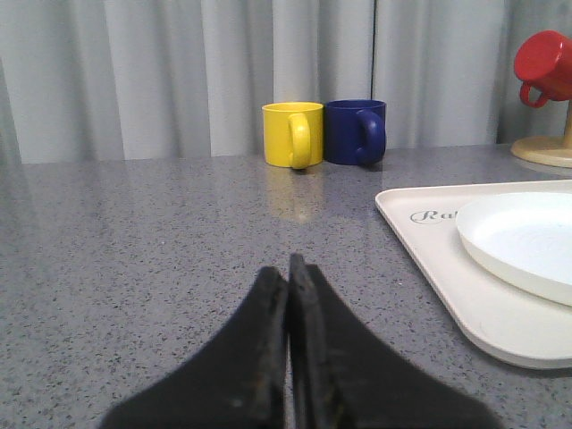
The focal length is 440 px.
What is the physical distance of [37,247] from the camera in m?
0.397

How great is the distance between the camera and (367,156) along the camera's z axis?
1.915ft

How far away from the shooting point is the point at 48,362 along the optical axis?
9.80 inches

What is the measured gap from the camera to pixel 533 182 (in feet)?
1.549

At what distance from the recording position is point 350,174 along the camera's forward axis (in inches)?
22.62

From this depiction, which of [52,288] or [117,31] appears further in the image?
[117,31]

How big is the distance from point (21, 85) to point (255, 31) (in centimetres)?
35.2

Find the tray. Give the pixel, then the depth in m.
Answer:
(465,295), 0.296 m

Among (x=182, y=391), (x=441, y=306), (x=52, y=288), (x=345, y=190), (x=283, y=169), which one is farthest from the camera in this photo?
(x=283, y=169)

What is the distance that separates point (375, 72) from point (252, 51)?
0.191m

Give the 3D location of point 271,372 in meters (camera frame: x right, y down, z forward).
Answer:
(-0.003, 0.030, 0.074)

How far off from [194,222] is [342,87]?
1.162 ft

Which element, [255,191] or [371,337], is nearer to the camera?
[371,337]

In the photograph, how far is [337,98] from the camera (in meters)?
0.685

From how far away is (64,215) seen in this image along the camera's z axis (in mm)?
471

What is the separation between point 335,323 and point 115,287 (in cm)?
27.9

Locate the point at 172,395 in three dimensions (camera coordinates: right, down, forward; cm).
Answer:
(-1.6, 2.8, 6.1)

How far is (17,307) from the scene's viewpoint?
12.01 inches
